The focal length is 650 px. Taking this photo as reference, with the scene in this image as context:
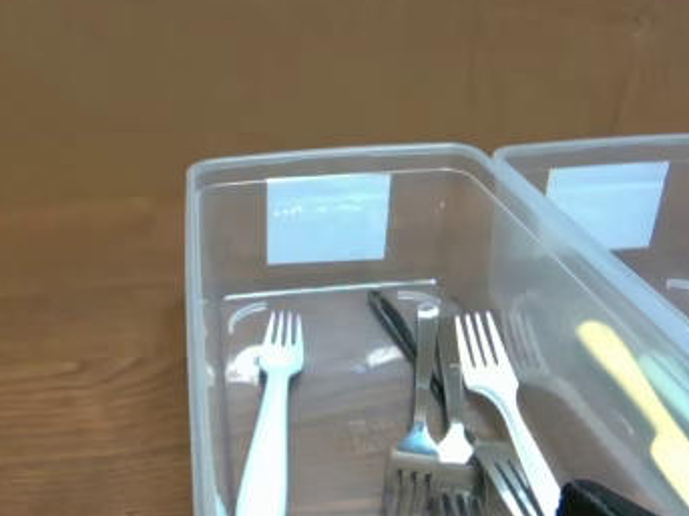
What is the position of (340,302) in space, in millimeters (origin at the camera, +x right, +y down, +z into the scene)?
(-4, 30, 447)

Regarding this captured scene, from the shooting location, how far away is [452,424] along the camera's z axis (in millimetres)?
344

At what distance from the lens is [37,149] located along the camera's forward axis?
55.6 centimetres

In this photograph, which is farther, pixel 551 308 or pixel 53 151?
pixel 53 151

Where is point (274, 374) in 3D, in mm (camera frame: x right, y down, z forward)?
(-40, 65, 363)

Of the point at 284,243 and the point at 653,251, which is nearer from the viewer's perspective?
the point at 284,243

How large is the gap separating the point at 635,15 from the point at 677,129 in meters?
0.125

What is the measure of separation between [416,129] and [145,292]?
30.2 centimetres

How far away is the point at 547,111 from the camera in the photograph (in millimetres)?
637

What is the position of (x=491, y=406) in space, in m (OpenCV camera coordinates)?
(0.075, 0.079, 0.359)

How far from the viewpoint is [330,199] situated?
1.414 feet

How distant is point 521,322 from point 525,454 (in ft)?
0.327

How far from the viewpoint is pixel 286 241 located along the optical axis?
1.434 feet

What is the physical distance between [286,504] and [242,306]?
0.170 metres

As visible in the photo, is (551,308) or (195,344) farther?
(551,308)

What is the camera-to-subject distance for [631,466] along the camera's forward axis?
1.093 ft

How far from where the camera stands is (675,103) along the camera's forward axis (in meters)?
0.657

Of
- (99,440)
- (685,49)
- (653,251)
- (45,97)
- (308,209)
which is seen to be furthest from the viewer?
(685,49)

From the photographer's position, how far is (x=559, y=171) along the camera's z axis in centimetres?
44.3

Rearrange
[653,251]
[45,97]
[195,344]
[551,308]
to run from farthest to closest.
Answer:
[45,97] > [653,251] > [551,308] > [195,344]

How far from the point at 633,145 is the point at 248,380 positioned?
28.6 cm

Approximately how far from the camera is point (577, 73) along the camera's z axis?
624 mm

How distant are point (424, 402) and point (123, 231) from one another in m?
0.301
